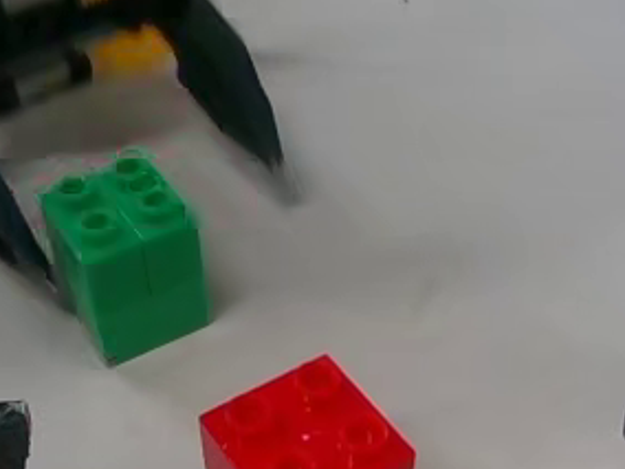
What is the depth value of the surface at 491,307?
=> 23.1 cm
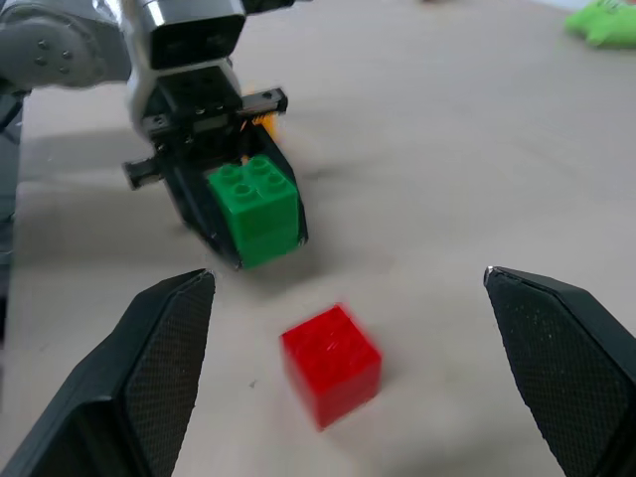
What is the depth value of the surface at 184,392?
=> 7.7 cm
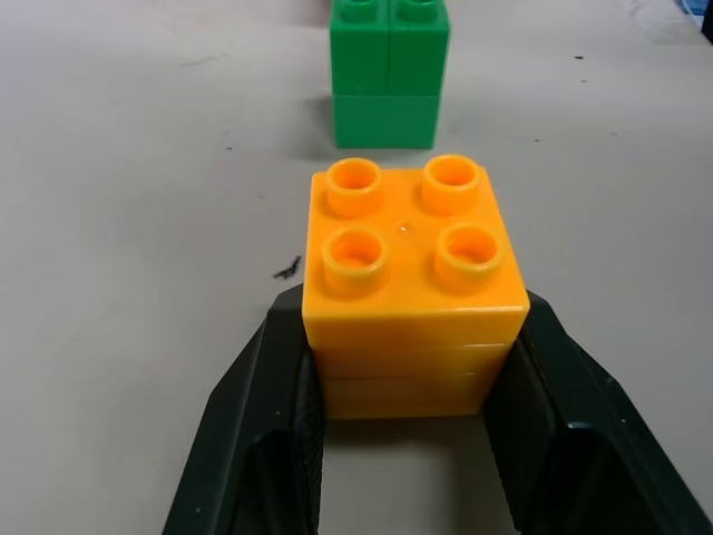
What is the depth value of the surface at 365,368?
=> 7.4 cm
